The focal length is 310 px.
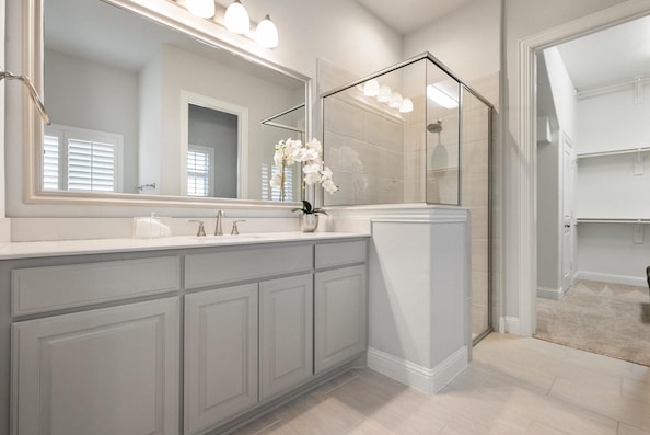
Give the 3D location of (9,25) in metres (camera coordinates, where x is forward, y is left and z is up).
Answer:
(1.26, 1.24, 0.75)

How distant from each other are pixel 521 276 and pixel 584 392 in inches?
37.6

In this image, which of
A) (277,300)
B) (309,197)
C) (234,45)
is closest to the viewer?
(277,300)

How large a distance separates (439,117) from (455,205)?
657 mm

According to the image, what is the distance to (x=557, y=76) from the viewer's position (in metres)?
3.57

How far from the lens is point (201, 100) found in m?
1.80

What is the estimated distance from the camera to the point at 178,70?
5.64ft

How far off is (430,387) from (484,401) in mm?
270

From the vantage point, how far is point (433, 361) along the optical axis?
1728mm

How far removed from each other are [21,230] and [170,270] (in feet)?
2.12

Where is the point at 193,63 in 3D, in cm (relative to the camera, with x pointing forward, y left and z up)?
(177, 74, 87)

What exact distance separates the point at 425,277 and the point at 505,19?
2384 mm

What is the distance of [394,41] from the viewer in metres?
3.15

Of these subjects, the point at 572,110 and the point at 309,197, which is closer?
the point at 309,197

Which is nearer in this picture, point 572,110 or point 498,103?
point 498,103

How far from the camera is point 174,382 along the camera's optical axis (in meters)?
1.18

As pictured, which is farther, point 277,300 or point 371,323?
point 371,323

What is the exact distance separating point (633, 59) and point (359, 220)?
13.9ft

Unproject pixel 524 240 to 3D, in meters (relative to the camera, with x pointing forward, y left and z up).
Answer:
(2.46, -1.60, -0.18)

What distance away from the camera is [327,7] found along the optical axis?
97.1 inches

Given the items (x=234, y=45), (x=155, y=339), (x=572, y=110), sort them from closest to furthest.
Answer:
(x=155, y=339) → (x=234, y=45) → (x=572, y=110)

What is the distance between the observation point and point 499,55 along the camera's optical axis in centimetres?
257

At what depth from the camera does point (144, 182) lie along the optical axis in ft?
5.19
